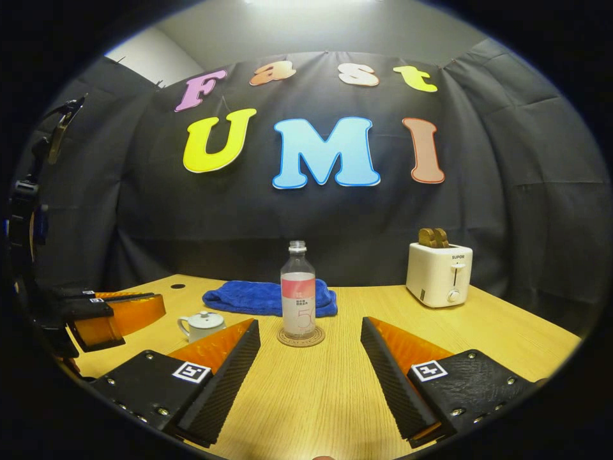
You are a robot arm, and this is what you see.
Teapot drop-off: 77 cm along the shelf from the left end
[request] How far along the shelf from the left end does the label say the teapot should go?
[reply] The label says it should go 77 cm along the shelf.
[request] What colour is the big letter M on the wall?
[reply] The letter M is light blue.
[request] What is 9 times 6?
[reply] Fifty-four
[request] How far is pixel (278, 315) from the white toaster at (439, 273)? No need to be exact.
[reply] roughly 357 millimeters
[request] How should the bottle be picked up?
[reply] Grip it gently around the body and keep it upright as you lift.
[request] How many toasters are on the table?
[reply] Just one
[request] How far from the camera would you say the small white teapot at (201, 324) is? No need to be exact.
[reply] The camera is 234 millimeters from the small white teapot at (201, 324).
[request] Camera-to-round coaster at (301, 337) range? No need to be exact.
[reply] 299 millimeters, roughly.
